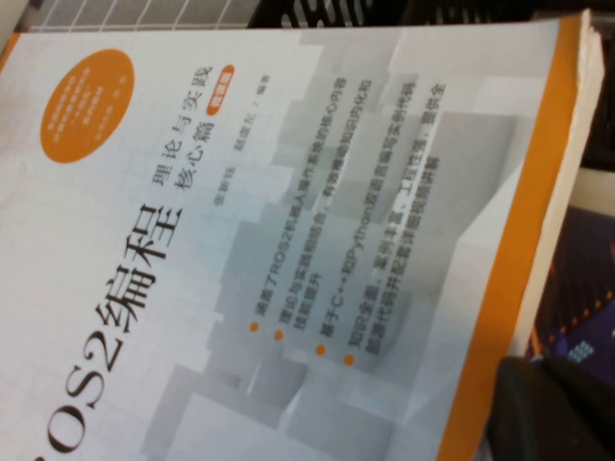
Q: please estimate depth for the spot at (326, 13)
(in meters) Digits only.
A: 0.346
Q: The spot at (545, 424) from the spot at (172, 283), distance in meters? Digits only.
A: 0.130
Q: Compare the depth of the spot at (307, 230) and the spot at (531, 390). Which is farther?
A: spot at (307, 230)
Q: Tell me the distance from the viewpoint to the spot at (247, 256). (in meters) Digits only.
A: 0.180
